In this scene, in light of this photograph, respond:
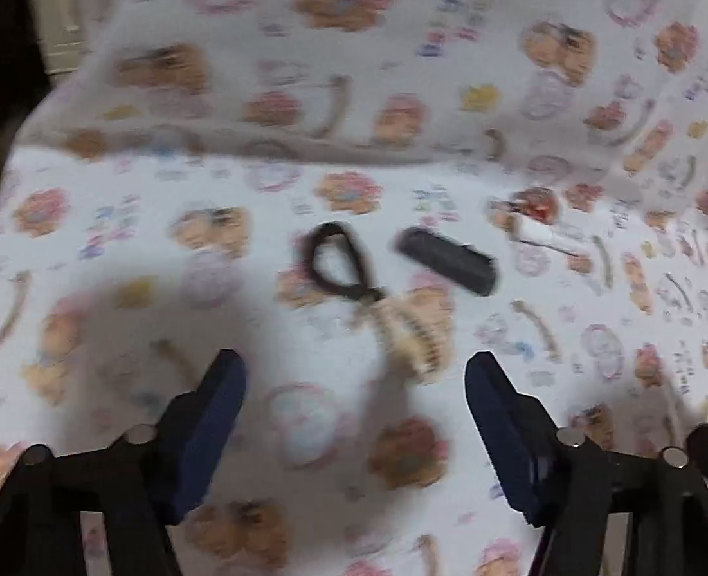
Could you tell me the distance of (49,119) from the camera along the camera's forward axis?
13.9 centimetres

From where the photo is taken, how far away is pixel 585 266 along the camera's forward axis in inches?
8.55

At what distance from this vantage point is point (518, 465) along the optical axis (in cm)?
7.5

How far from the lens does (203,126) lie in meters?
0.161

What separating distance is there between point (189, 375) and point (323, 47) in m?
0.135

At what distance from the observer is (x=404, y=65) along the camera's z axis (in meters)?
0.141

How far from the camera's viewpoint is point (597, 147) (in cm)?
18.6

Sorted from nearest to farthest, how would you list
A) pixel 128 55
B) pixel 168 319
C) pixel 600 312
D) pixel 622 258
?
pixel 128 55, pixel 168 319, pixel 600 312, pixel 622 258

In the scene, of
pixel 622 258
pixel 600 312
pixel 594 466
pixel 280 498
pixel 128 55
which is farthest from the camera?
pixel 622 258

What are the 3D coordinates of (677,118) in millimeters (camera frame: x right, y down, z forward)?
(197, -96, 161)

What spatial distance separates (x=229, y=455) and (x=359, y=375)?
6.1 cm

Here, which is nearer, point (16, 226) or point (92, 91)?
point (92, 91)

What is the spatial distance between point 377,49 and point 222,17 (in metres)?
0.061

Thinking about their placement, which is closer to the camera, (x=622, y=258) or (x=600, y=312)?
(x=600, y=312)

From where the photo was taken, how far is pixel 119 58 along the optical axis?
0.104 m

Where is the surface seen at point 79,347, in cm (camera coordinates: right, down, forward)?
(-11.5, 2.7, 13.6)

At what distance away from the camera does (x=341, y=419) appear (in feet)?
0.492

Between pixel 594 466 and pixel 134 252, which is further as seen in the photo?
pixel 134 252

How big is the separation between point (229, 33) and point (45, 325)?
0.142m

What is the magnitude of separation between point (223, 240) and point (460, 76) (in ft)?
0.423

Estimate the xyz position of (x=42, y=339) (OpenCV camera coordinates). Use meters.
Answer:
(-0.135, 0.026, 0.131)

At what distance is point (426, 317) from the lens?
0.584 ft

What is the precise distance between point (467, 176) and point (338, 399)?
15.0 centimetres
